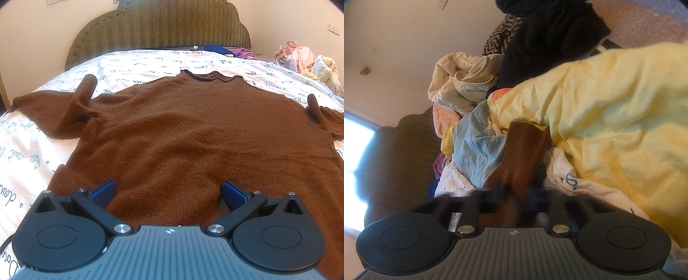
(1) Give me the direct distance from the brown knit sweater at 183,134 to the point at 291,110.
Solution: about 22.6 centimeters
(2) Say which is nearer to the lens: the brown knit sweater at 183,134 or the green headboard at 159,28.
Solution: the brown knit sweater
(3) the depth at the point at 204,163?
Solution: about 15.5 centimeters
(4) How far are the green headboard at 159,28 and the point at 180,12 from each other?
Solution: about 24.0 centimeters
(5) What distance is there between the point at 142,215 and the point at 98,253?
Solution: about 7.5 centimeters
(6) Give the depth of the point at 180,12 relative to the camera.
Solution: about 90.1 centimeters
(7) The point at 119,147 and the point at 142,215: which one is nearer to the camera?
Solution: the point at 142,215
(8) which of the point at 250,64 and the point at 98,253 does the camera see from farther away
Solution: the point at 250,64
